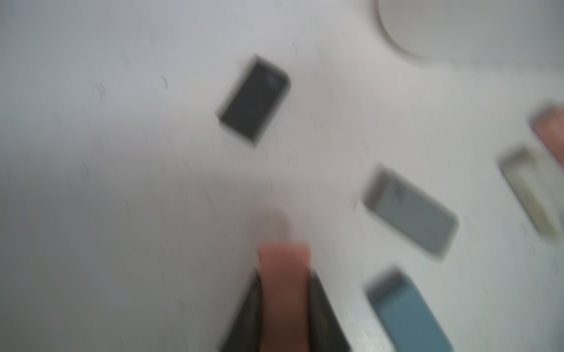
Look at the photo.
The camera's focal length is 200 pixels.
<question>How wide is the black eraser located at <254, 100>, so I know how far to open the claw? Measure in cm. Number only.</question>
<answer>2.6</answer>
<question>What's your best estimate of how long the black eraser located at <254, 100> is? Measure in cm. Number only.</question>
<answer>4.5</answer>
